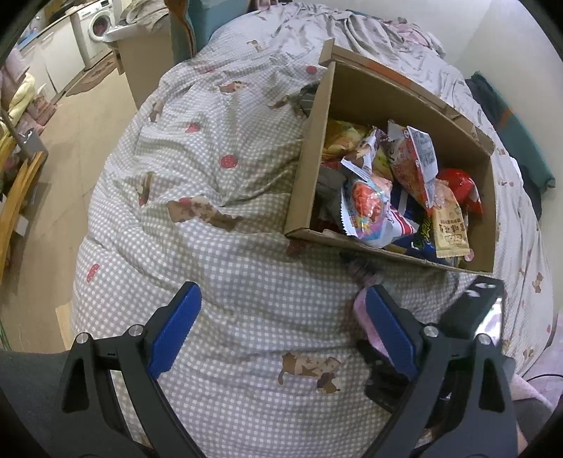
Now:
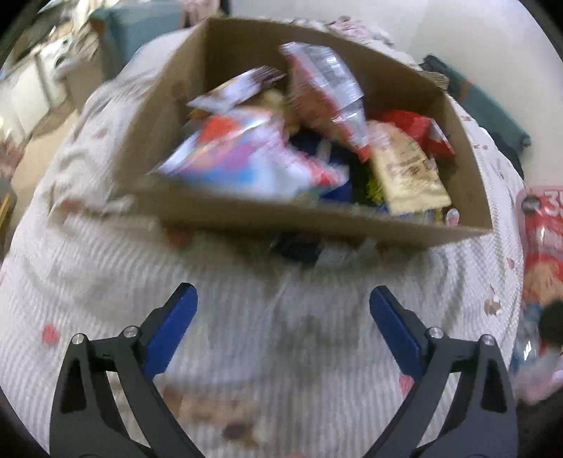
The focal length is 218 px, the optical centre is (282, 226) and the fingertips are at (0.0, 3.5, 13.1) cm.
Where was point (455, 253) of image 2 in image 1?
[464, 278]
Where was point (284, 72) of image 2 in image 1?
[388, 136]
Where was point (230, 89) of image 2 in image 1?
[367, 159]
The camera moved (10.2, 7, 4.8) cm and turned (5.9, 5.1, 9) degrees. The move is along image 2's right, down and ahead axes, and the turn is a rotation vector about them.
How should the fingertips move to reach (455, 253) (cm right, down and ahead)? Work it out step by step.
Same point in image 1: (464, 278)
Lens distortion: too large to triangulate
Estimated depth ≈ 19.2 cm
Right of the camera ≈ 20.1 cm
Down from the camera ≈ 3.2 cm
From the fingertips = (right, down, depth) − fingertips = (20.1, 3.2, 19.2) − (0.0, 3.5, 13.1) = (20.1, -0.3, 6.1) cm
Is that point where the fingertips would close? no
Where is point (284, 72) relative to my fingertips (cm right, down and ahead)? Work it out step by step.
Same point in image 1: (388, 136)
Lens distortion: too large to triangulate
Estimated depth ≈ 21.7 cm
Right of the camera ≈ 0.2 cm
Down from the camera ≈ -18.7 cm
From the fingertips = (right, down, depth) − fingertips = (0.2, -18.7, 21.7) − (0.0, 3.5, 13.1) = (0.2, -22.2, 8.6) cm
Is that point where the fingertips would close? no
